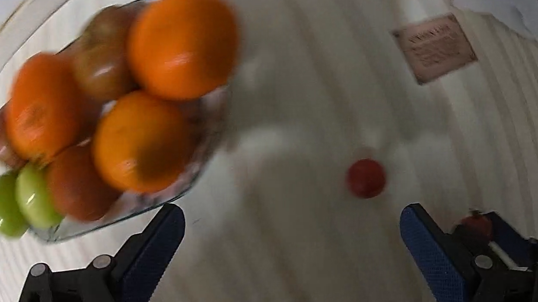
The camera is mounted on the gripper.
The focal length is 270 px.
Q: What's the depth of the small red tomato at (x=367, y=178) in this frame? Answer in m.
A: 0.156 m
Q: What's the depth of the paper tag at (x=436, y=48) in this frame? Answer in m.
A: 0.183 m
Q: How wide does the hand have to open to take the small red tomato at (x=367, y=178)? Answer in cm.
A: 2.5 cm
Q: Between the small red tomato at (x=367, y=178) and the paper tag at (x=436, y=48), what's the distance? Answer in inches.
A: 4.8 in
